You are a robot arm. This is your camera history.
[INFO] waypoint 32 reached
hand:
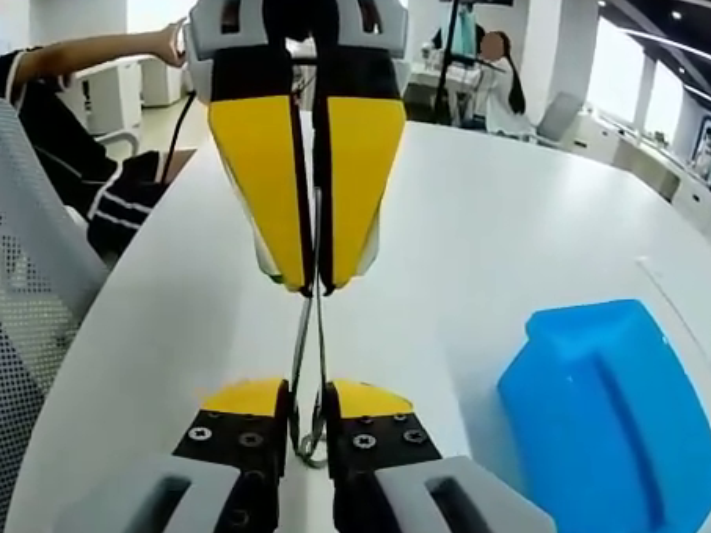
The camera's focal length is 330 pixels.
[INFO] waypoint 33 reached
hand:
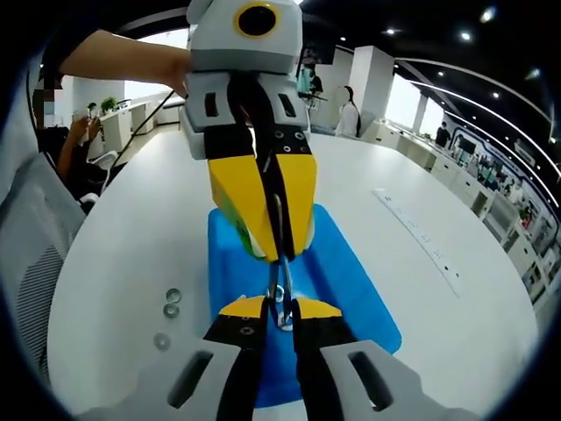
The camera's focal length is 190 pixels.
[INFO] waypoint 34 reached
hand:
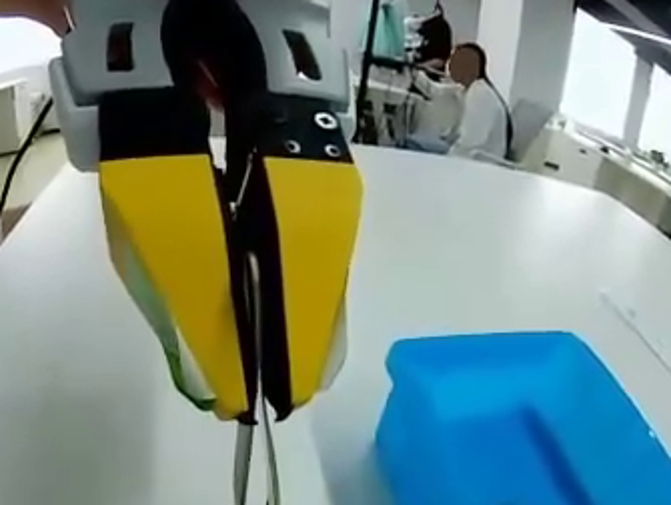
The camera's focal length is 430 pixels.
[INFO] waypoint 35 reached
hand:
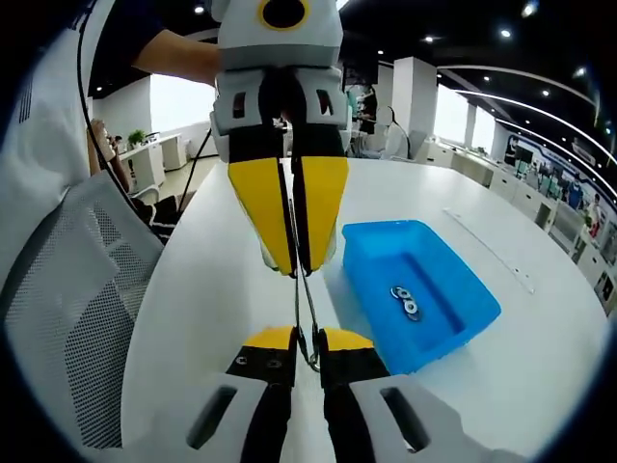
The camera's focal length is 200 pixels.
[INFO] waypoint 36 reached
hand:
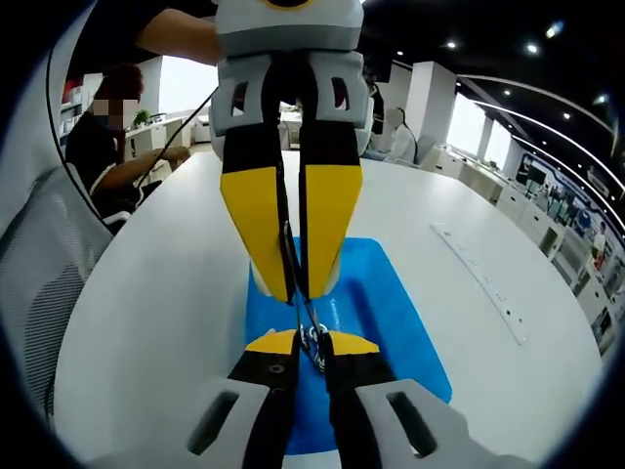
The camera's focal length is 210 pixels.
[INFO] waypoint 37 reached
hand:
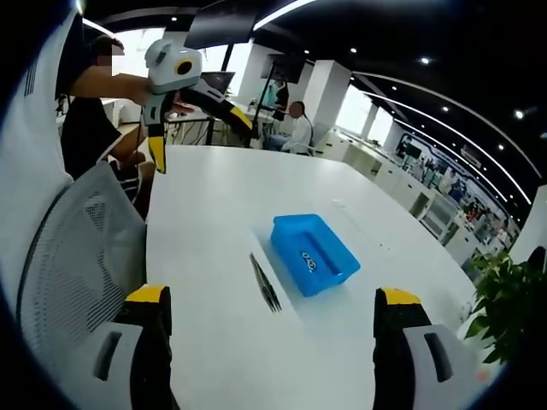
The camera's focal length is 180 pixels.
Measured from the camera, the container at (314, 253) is 387 millimeters away.
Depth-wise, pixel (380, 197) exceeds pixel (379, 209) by 155 millimeters.
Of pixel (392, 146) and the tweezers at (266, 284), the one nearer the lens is the tweezers at (266, 284).
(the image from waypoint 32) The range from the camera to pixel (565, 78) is 2954 millimeters.
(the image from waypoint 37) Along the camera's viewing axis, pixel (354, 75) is 3575 millimeters out.
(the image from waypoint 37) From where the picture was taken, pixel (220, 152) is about 713 millimeters away.
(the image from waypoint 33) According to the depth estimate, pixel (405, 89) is 3426 millimeters from the camera.
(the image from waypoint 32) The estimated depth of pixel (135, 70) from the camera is 2316 millimeters.
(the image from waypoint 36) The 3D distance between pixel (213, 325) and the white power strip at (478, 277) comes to 372 millimeters.
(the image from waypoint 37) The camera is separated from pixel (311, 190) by 650 millimeters.
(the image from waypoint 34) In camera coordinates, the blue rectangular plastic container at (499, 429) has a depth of 201 millimeters.
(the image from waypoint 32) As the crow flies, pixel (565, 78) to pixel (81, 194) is 4519 millimeters.
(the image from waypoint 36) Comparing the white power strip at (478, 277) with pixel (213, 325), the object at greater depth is the white power strip at (478, 277).
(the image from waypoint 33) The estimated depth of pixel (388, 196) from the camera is 378 millimeters.
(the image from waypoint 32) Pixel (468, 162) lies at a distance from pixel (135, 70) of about 3429 millimeters.
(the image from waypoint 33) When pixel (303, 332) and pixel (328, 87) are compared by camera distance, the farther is pixel (328, 87).
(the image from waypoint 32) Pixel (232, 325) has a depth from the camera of 186 millimeters.
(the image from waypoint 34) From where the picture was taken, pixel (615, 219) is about 735 millimeters away.
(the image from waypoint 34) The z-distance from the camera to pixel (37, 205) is 366 millimeters.
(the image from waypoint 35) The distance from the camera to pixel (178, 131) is 3274 millimeters.
